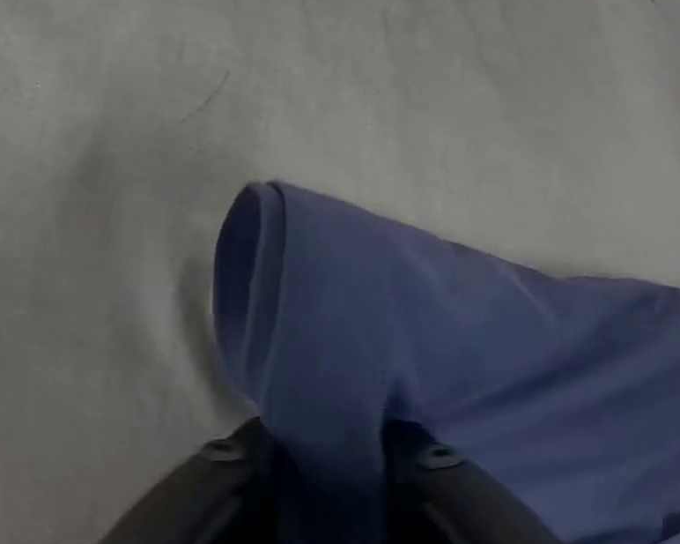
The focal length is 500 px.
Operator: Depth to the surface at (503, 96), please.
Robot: About 0.190 m
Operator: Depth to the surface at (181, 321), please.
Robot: About 0.117 m
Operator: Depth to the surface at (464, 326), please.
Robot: About 0.135 m
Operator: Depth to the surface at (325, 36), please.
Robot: About 0.162 m
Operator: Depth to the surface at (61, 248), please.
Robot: About 0.109 m
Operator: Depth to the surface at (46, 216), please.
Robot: About 0.109 m
